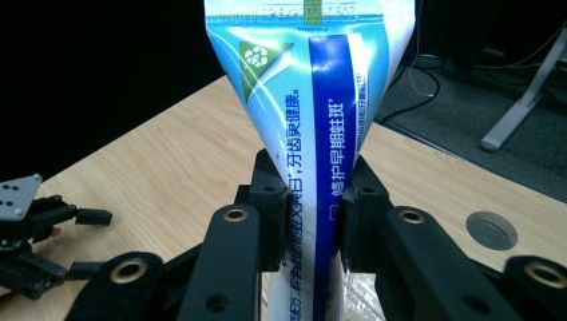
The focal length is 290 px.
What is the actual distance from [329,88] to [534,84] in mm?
1638

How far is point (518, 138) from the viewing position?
123.2 cm

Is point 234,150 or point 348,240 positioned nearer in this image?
point 348,240

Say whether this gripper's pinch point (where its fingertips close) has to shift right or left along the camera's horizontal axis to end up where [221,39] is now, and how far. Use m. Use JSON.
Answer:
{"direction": "left", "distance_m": 0.025}

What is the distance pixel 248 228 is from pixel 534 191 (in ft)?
1.382

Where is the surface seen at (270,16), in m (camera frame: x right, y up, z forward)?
(-0.003, 0.038, 0.077)

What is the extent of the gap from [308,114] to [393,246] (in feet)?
0.128

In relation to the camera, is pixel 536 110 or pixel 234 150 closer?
pixel 234 150

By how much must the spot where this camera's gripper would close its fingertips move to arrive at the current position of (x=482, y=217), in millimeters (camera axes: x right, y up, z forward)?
(227, -61, 230)

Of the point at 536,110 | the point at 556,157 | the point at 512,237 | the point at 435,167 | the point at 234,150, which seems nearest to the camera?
the point at 512,237

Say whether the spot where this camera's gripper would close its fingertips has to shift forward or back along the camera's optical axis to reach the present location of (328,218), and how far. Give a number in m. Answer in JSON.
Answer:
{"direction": "back", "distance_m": 0.028}

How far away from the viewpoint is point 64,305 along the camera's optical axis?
327 millimetres

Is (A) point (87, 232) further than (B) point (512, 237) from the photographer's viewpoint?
Yes

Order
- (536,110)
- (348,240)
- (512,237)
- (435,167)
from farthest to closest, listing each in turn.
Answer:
(536,110) → (435,167) → (512,237) → (348,240)

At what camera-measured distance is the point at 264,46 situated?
7.7cm

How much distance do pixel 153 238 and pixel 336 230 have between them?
352 millimetres

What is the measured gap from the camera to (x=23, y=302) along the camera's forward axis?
1.099ft

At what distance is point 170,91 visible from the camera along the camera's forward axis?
2.537ft

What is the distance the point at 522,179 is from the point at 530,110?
0.436 m

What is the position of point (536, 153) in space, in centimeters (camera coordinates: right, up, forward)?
(103.0, 2.9, 117.0)

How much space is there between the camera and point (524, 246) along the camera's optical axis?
306 mm

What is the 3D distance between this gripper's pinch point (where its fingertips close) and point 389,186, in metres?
0.301

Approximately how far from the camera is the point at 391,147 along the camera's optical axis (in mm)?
429

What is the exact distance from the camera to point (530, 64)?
148.1 cm

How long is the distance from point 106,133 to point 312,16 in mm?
755

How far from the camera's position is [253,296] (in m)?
0.049

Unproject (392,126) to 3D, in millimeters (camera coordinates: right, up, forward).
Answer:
(521, 161, 1381)
